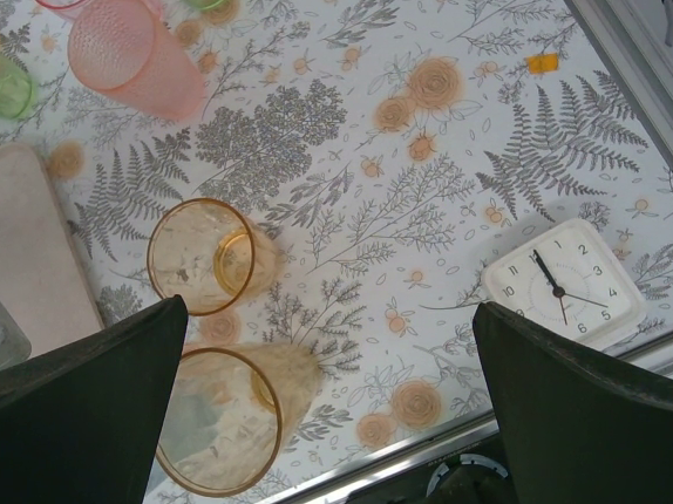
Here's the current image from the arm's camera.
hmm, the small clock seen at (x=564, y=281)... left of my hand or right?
Right.
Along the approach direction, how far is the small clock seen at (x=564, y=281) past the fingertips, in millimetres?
Around 114 mm.
